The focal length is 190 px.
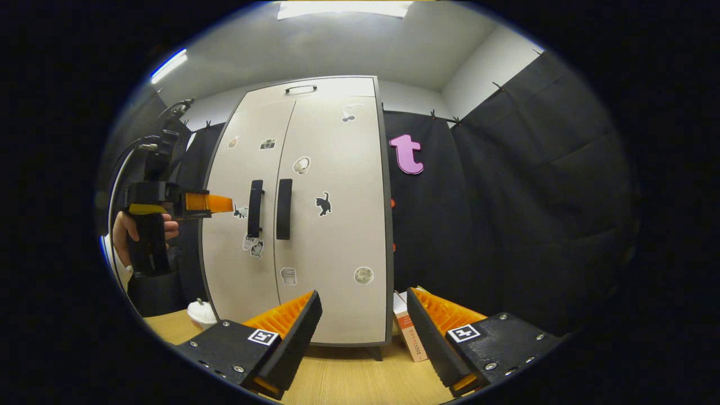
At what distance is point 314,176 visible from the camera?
1.342ft

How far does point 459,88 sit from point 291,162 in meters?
2.111

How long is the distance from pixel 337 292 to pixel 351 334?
14.8cm

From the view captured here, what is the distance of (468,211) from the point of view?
2.876 ft

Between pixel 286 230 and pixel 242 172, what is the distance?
233 mm

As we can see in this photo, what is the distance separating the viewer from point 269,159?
0.410m

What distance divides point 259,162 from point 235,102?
5.697 feet

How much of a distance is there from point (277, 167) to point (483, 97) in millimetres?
1834

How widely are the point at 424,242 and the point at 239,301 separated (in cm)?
83.3

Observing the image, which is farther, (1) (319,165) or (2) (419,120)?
(2) (419,120)

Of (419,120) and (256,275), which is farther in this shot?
(419,120)

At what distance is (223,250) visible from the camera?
14.10 inches

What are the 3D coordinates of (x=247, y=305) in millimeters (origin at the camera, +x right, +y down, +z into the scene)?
(-298, 293, 336)

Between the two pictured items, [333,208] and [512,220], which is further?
[512,220]

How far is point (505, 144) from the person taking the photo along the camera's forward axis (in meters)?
0.644

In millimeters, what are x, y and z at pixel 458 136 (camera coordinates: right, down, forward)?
(658, -535, 1000)

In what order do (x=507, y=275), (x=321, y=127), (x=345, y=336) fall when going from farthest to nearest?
(x=507, y=275), (x=321, y=127), (x=345, y=336)

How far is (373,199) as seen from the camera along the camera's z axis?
0.413 meters

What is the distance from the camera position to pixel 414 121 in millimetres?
1028

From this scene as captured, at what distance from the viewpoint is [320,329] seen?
0.343m

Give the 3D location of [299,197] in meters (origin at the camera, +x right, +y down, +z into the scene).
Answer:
(-0.141, -0.024, 0.397)

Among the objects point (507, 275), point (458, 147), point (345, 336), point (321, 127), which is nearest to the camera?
point (345, 336)

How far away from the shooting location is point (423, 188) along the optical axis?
92.0 cm
